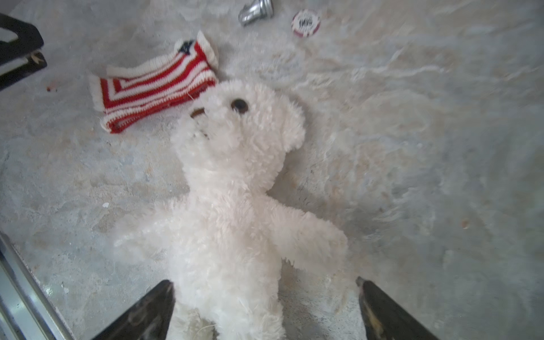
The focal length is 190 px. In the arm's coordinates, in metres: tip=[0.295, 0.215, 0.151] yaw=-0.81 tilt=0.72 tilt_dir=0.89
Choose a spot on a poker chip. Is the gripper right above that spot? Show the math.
Poker chip: at (305, 25)
Spot straight below the gripper: (268, 270)
Offset right in the picture ≈ 0.053 m
Offset up in the picture ≈ 0.299 m
Picture right, in the arm's axes = (cos(yaw), sin(yaw)) = (cos(-0.81), sin(-0.81)) = (0.689, -0.724)
Picture up, in the arm's axes = (-sin(yaw), cos(yaw)) = (0.724, 0.689)
Move = offset right × picture right + offset up × picture up = 0.053 × (0.689, -0.724) + 0.299 × (0.724, 0.689) = (0.253, 0.168) m
Target = tip + move = (0.295, 0.215) + (0.253, 0.168) = (0.548, 0.383) m
Distance to move = √(0.253² + 0.168²) = 0.304 m
Lined up (within 0.02 m)? 0.304 ≥ 0.02, so no
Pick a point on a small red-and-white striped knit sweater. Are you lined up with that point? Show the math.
Small red-and-white striped knit sweater: at (169, 80)
Spot straight below the gripper: (268, 270)
Offset right in the picture ≈ -0.141 m
Offset up in the picture ≈ 0.223 m
Picture right, in the arm's axes = (cos(yaw), sin(yaw)) = (cos(-0.81), sin(-0.81)) = (0.689, -0.724)
Picture up, in the arm's axes = (-sin(yaw), cos(yaw)) = (0.724, 0.689)
Move = offset right × picture right + offset up × picture up = -0.141 × (0.689, -0.724) + 0.223 × (0.724, 0.689) = (0.064, 0.256) m
Target = tip + move = (0.295, 0.215) + (0.064, 0.256) = (0.359, 0.471) m
Distance to move = √(0.064² + 0.256²) = 0.264 m
Lined up (within 0.02 m)? 0.264 ≥ 0.02, so no
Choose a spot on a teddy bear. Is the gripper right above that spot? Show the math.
Teddy bear: at (225, 233)
Spot straight below the gripper: (268, 270)
Offset right in the picture ≈ -0.033 m
Offset up in the picture ≈ 0.027 m
Picture right, in the arm's axes = (cos(yaw), sin(yaw)) = (cos(-0.81), sin(-0.81)) = (0.689, -0.724)
Picture up, in the arm's axes = (-sin(yaw), cos(yaw)) = (0.724, 0.689)
Move = offset right × picture right + offset up × picture up = -0.033 × (0.689, -0.724) + 0.027 × (0.724, 0.689) = (-0.003, 0.042) m
Target = tip + move = (0.295, 0.215) + (-0.003, 0.042) = (0.292, 0.257) m
Distance to move = √((-0.003)² + 0.042²) = 0.042 m
Lined up (within 0.02 m)? 0.042 ≥ 0.02, so no
